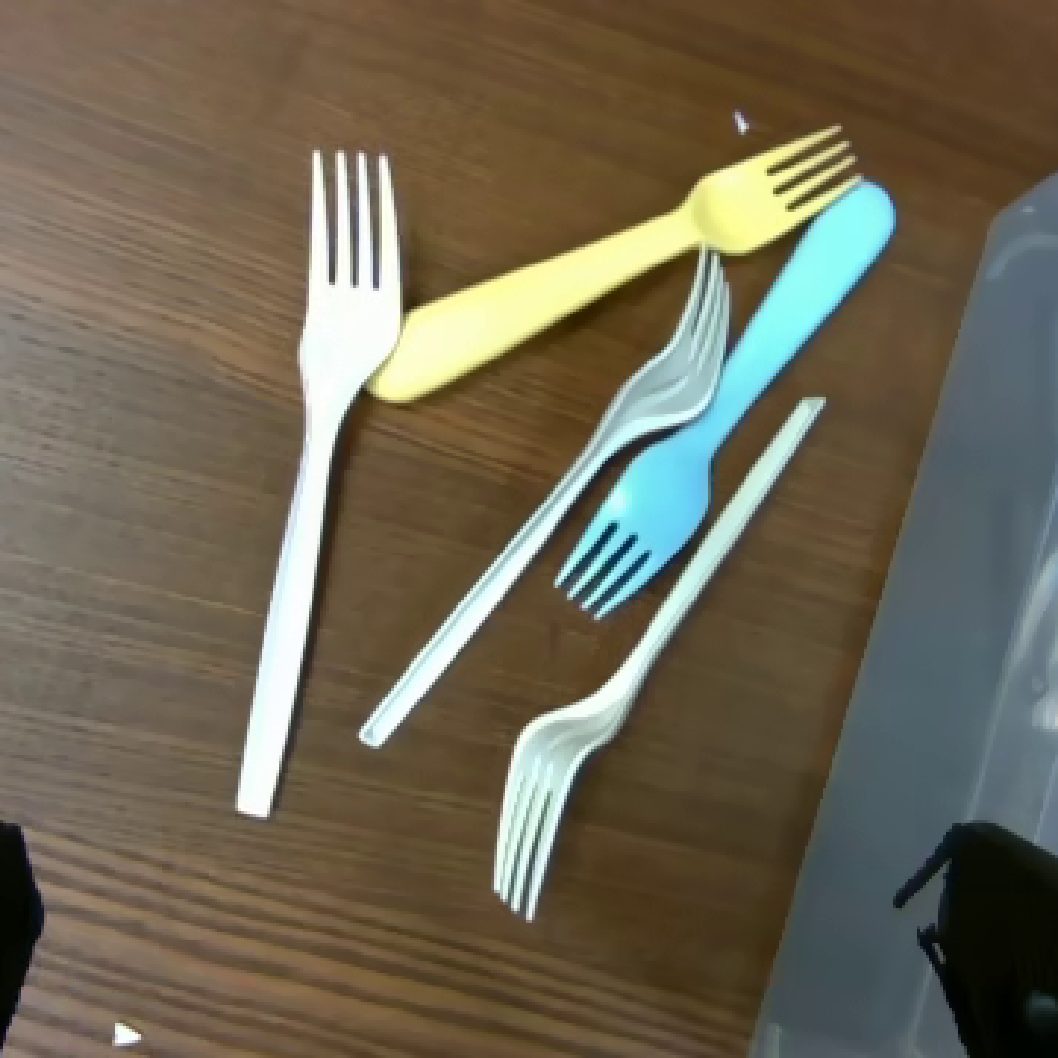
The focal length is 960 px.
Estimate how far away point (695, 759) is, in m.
0.27
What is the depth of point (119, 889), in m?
0.23
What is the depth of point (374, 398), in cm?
25.8
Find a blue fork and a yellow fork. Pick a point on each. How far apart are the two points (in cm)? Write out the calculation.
Blue fork: pixel (730, 398), depth ≈ 27.5 cm
Yellow fork: pixel (577, 280), depth ≈ 26.2 cm
Gap across the image ≈ 5.4 cm
Depth gap = 27.5 - 26.2 = 1.3 cm
Total distance = √(gap across the image² + depth gap²) = √(5.4² + 1.3²) = 5.6 cm
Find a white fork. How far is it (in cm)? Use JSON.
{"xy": [310, 468], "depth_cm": 25.0}
